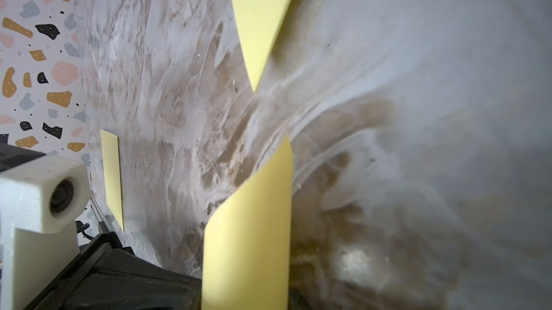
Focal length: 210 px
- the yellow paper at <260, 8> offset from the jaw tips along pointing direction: 3.1 cm.
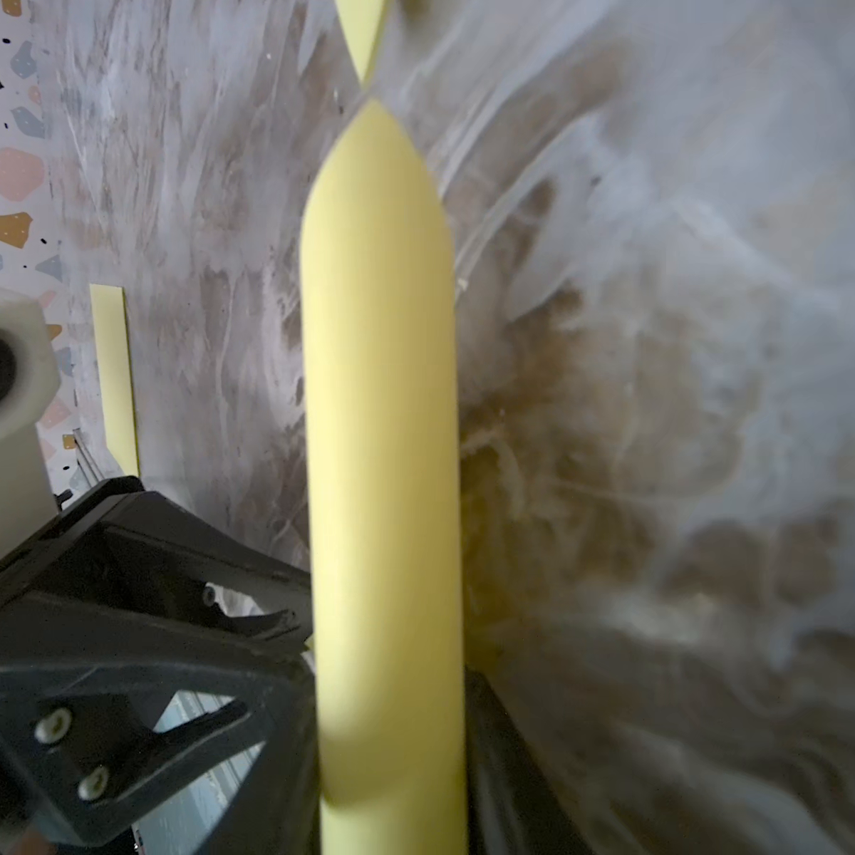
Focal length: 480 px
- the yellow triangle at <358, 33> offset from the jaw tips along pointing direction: 4.5 cm.
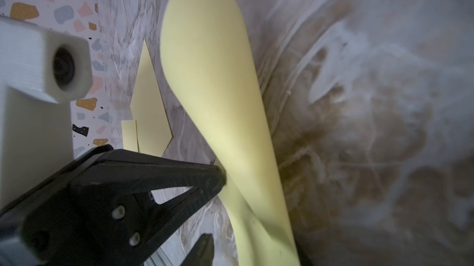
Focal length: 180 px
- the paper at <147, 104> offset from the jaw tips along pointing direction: 18.8 cm.
